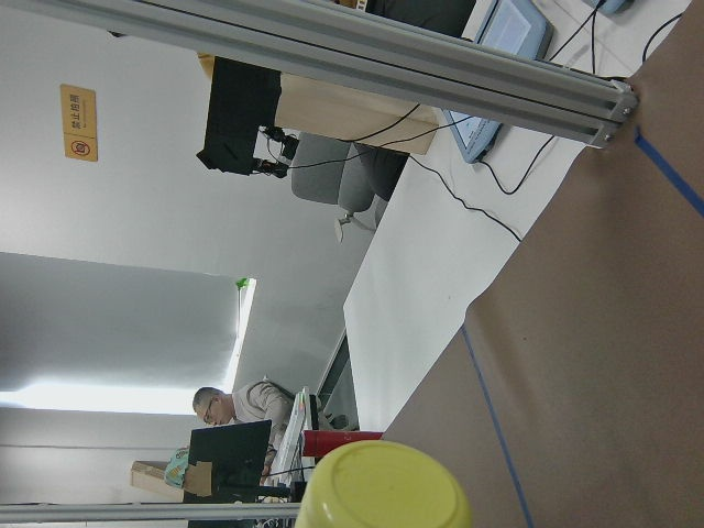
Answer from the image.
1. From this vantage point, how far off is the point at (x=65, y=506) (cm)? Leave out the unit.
118.8
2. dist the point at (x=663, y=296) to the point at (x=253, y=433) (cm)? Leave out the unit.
185.7
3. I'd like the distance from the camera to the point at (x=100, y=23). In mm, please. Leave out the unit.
417
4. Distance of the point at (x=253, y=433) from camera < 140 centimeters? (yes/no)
No.
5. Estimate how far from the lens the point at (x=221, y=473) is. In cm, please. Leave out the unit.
207.9
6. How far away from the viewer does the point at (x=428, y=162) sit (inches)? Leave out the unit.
50.7
